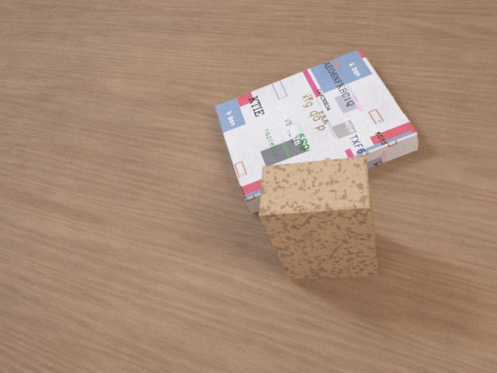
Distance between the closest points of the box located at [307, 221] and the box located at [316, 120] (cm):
2.2
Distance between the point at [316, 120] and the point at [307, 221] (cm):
9.6
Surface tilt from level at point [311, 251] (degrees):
90
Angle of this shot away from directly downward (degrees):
38
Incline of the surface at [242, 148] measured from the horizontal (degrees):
0
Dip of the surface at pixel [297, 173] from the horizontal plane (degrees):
0
